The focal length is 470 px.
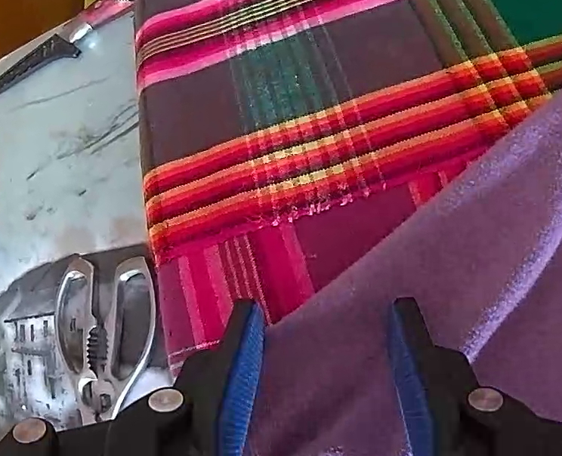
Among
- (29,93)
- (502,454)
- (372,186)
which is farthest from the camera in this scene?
(29,93)

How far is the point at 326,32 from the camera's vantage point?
0.158 m

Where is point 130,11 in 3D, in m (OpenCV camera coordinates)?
(-0.143, -0.194, 0.376)

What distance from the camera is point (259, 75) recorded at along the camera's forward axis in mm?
161

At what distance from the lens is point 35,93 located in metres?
0.392

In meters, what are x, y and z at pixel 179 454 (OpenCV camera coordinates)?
(-0.018, 0.040, 0.073)

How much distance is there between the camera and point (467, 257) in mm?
114

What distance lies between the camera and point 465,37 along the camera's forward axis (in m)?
0.141

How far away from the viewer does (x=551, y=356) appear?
0.103 m

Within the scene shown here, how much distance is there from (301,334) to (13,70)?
1.462 feet

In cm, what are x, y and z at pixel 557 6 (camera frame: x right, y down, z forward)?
(10.1, -8.1, 13.3)

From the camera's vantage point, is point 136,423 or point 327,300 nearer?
point 136,423

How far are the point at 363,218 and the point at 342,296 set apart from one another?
0.090 ft

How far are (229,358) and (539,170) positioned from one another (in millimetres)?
95

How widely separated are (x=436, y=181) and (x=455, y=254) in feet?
0.088

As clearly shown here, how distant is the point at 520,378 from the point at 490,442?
45 mm

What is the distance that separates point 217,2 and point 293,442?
16.8cm

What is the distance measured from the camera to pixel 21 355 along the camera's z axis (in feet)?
1.028

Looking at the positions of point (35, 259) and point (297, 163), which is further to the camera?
point (35, 259)

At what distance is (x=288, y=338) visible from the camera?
12.2 cm

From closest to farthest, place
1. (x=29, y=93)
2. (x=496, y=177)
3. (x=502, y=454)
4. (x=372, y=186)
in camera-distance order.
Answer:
(x=502, y=454)
(x=496, y=177)
(x=372, y=186)
(x=29, y=93)

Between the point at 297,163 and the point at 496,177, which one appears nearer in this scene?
the point at 496,177

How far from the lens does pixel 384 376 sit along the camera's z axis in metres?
0.112
